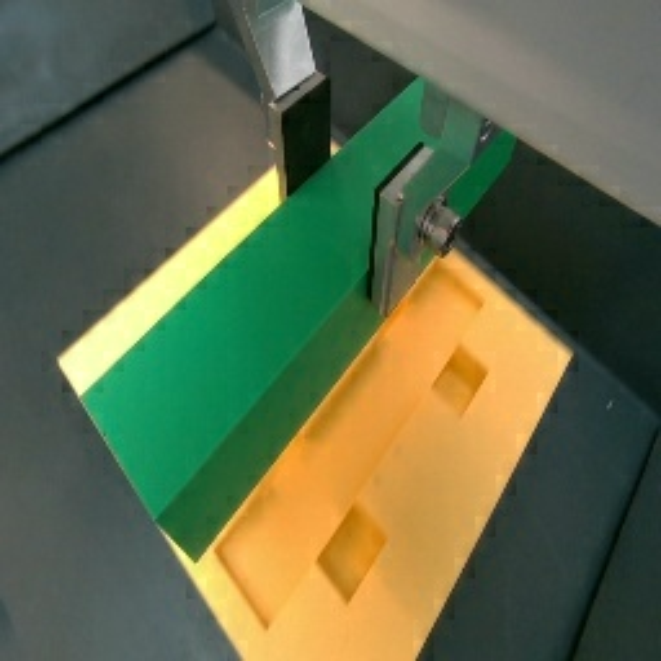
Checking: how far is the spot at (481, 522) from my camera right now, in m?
0.216 metres.
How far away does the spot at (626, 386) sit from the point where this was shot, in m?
0.311 metres.
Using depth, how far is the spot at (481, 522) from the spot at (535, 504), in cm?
8.5 centimetres.
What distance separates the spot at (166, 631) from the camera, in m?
0.235 metres.
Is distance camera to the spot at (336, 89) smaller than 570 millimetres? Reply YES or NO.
YES.
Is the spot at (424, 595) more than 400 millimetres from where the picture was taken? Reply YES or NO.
NO.
